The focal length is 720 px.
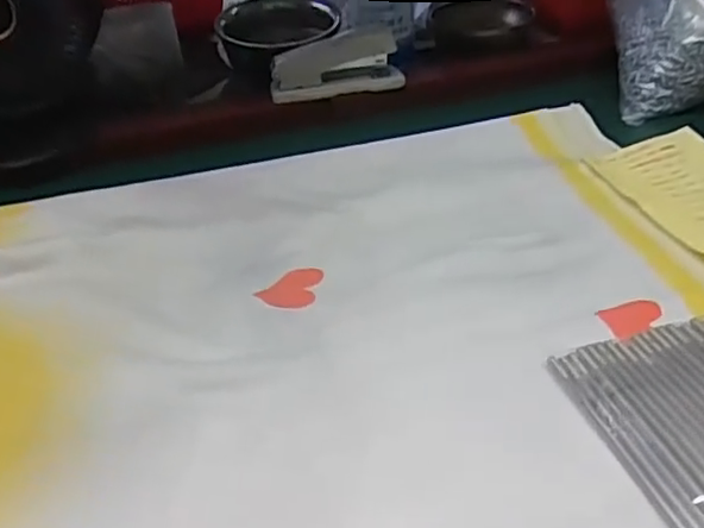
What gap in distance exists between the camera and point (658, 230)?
498 mm

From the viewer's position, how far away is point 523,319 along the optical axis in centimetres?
43.8

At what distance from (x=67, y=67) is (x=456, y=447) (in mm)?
465

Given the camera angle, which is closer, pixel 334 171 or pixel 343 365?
pixel 343 365

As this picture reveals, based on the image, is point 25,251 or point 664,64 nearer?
point 25,251

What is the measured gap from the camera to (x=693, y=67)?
62.8 cm

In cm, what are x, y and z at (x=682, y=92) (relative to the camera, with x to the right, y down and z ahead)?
(29.2, -15.2, 63.5)

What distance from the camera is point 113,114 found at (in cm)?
65.6

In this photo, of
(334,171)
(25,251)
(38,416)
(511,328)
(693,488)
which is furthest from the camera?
(334,171)

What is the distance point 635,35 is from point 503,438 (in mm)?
452

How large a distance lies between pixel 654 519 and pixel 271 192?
1.196ft

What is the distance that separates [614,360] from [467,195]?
0.194m

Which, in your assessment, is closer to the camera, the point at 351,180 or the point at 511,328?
the point at 511,328

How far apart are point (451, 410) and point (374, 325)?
80mm

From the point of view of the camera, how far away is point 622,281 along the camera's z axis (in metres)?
0.458

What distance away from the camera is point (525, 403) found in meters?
0.384

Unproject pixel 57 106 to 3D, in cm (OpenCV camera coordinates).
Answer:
(-25.4, -13.6, 61.8)

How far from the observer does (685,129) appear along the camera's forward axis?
593mm

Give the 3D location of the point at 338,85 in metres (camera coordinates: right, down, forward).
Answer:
(-0.013, -0.167, 0.670)

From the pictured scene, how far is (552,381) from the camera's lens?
1.285 ft

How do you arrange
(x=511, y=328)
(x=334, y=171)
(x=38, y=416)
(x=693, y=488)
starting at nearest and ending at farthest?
(x=693, y=488) → (x=38, y=416) → (x=511, y=328) → (x=334, y=171)

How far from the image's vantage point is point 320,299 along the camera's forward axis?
0.467m

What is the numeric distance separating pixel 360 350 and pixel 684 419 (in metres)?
0.176
